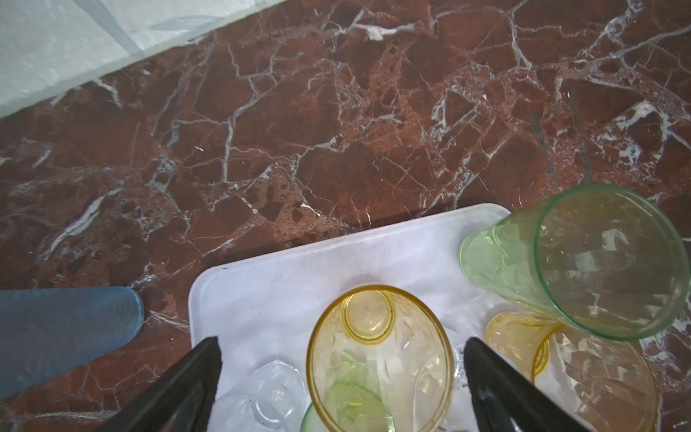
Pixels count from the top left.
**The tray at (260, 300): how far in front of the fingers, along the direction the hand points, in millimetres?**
147 mm

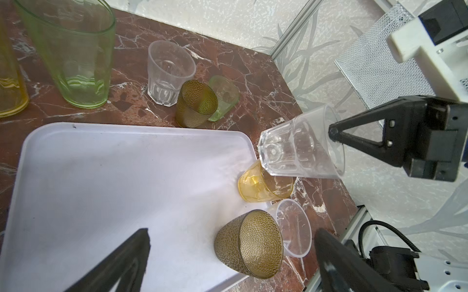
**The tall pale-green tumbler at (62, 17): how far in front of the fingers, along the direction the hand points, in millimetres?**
187 mm

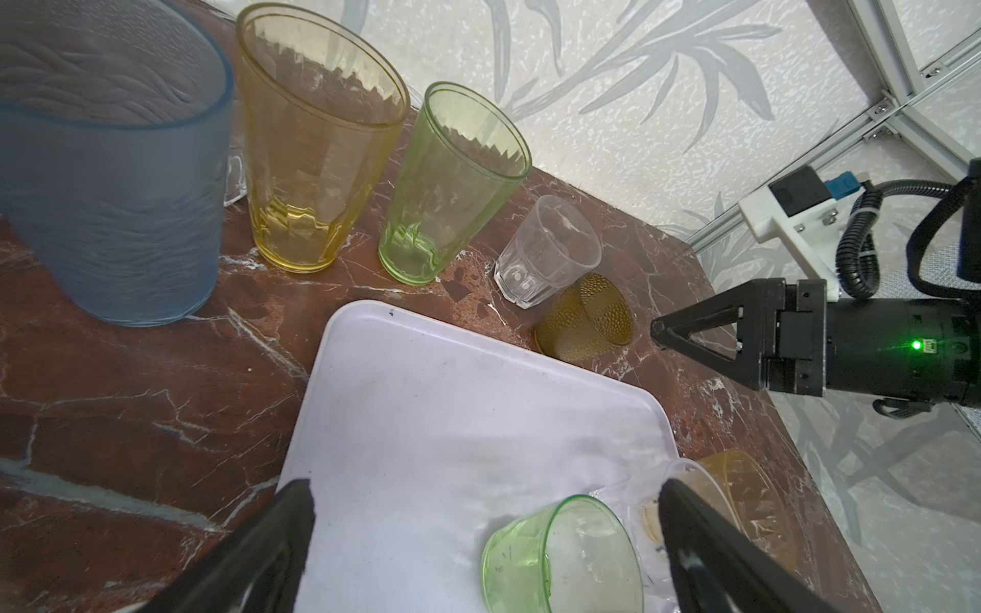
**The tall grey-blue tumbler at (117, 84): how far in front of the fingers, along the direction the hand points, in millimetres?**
121 mm

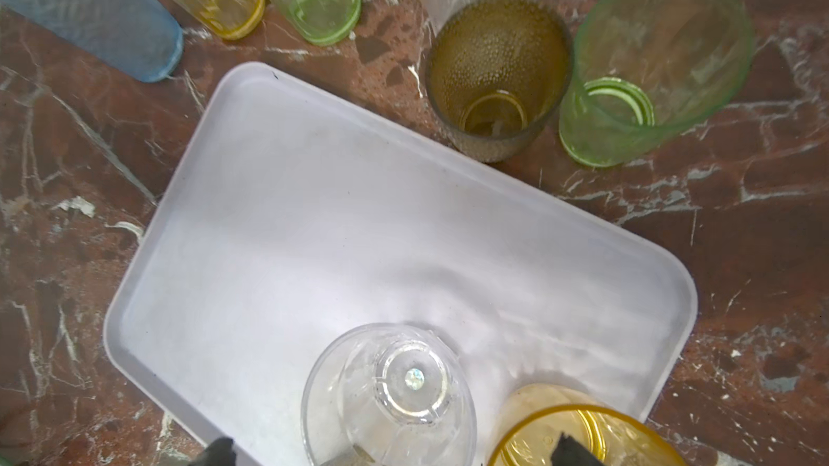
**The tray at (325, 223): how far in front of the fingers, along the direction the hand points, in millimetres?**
198 mm

